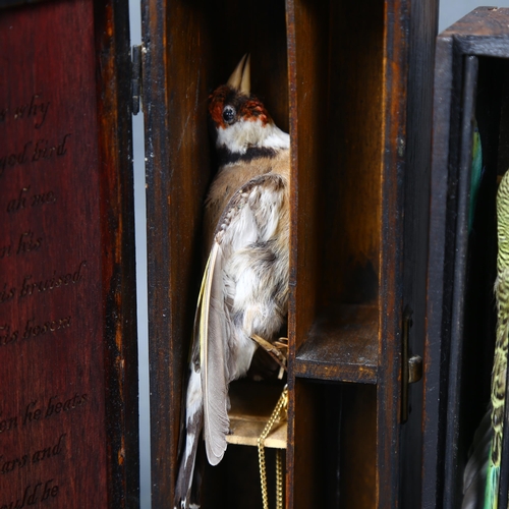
[request] the depth at the wooden shelf at (341, 345)? Answer in centimeters.
[reply] 39.4 cm.
[request] Between the brass latch at (408, 364) and the wooden shelf at (341, 345), how far is it? Answer in centimeters.
[reply] 2.1 cm.
[request] Distance of pixel (467, 147) relative to pixel (85, 250)? Answer in centimeters.
[reply] 10.9 cm.
